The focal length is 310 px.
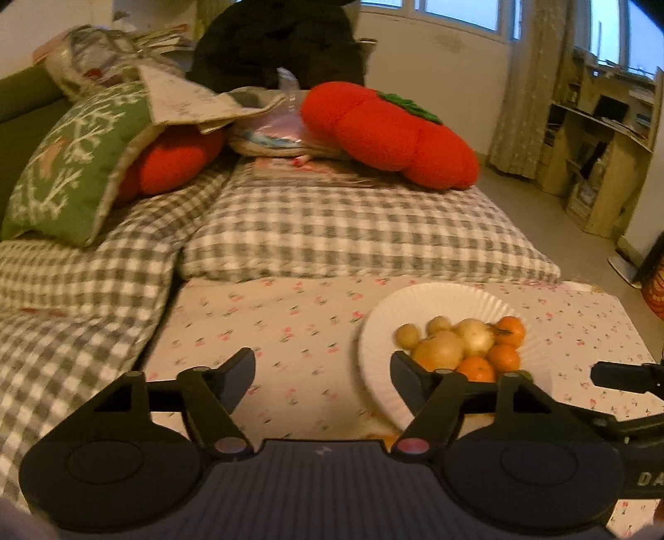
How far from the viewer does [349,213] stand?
42.1cm

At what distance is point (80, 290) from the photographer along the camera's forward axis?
314mm

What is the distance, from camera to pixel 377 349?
28.7 centimetres

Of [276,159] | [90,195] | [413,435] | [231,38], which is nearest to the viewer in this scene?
[413,435]

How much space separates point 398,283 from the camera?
15.60 inches

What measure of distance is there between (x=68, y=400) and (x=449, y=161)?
23.86 inches

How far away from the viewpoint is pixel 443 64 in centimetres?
164.4

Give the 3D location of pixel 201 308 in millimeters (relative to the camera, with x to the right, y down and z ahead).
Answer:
(-152, 29, 367)

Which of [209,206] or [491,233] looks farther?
[209,206]

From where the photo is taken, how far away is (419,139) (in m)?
0.442

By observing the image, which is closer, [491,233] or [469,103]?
[491,233]

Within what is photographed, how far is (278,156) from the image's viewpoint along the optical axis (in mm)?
571

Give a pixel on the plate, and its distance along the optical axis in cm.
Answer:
[382, 332], 30.4 cm

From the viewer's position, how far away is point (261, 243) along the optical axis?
15.29 inches

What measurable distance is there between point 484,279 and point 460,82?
6.770 feet

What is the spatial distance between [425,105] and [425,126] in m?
1.825

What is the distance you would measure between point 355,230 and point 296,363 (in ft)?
0.633

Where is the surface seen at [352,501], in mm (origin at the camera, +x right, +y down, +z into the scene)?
(5, 38, 45)
